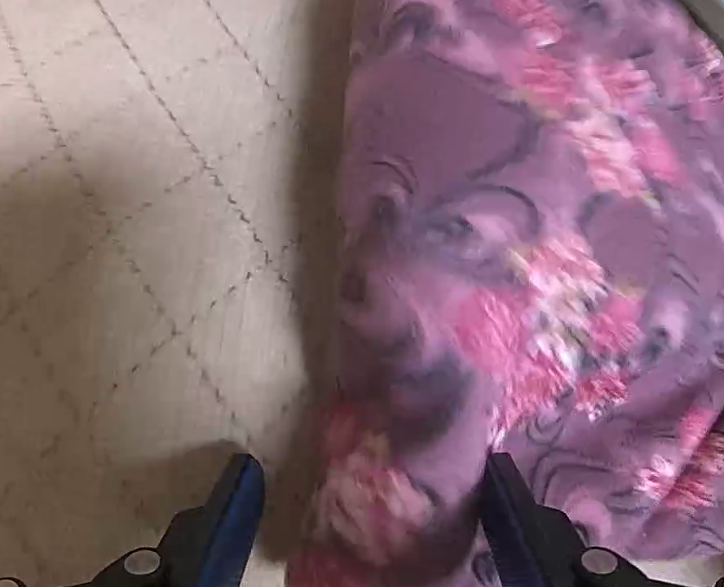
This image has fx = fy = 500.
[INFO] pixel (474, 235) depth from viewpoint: 10.6 cm
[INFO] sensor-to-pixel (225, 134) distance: 13.9 cm
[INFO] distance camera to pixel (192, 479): 11.0 cm
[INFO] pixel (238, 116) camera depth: 14.2 cm
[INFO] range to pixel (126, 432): 10.8 cm
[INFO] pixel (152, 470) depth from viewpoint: 10.8 cm
